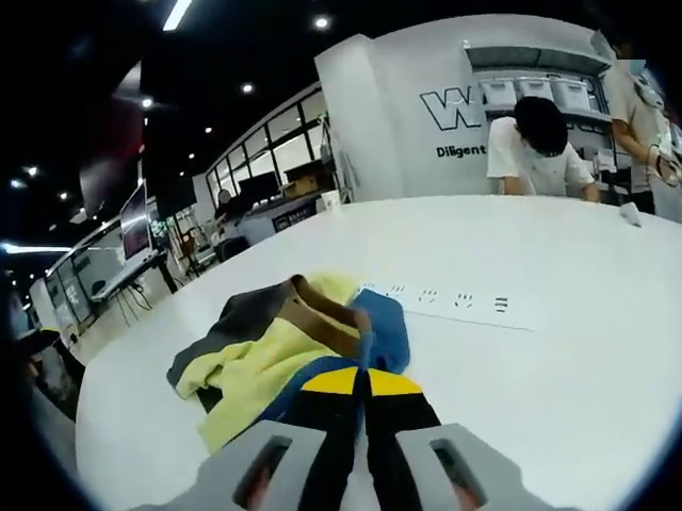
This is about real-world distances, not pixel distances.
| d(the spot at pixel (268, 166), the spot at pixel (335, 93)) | 2.6 meters. |
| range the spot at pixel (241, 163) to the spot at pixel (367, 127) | 3.8 meters. |
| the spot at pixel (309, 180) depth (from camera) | 2.3 meters. |
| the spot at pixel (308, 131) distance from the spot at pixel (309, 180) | 1.7 meters. |
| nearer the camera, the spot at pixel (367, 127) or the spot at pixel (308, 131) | The spot at pixel (367, 127). |
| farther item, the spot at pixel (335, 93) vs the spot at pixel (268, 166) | The spot at pixel (268, 166). |
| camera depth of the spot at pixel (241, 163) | 4.5 meters. |
